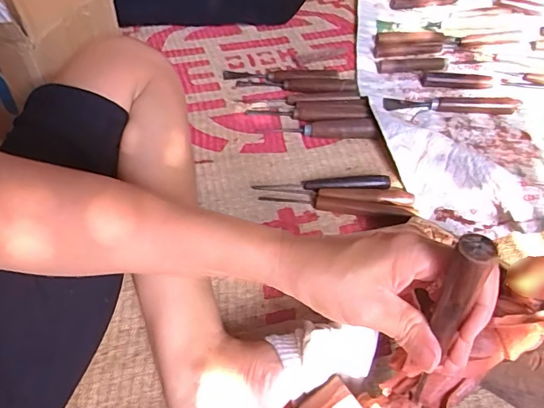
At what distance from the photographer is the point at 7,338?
1.098 ft

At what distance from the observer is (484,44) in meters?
0.73

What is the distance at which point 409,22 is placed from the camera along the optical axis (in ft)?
2.60

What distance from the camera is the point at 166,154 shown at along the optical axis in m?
0.44

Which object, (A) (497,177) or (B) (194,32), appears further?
(B) (194,32)

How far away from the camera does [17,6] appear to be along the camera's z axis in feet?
1.48

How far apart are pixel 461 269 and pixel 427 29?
0.66 m

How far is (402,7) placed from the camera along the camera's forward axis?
0.81 metres

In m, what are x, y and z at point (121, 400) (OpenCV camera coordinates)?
(-0.135, 0.176, 0.413)

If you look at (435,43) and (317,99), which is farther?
(435,43)

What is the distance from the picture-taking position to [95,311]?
15.64 inches

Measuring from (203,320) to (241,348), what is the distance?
0.04 meters

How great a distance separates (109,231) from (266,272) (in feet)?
0.35

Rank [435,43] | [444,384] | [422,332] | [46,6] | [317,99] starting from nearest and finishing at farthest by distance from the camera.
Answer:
[422,332]
[444,384]
[46,6]
[317,99]
[435,43]

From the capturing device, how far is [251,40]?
0.76 metres

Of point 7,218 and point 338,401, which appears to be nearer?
point 7,218

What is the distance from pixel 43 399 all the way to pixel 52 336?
4.5 cm

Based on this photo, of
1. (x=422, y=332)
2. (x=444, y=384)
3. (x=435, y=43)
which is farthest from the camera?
(x=435, y=43)

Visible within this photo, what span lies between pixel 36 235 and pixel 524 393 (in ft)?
1.33

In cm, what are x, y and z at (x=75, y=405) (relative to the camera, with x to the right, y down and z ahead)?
(-17.5, 18.0, 41.0)

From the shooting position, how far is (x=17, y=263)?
1.032 ft

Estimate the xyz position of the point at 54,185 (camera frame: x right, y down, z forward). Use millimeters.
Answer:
(-143, -12, 302)

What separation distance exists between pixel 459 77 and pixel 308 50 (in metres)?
0.24
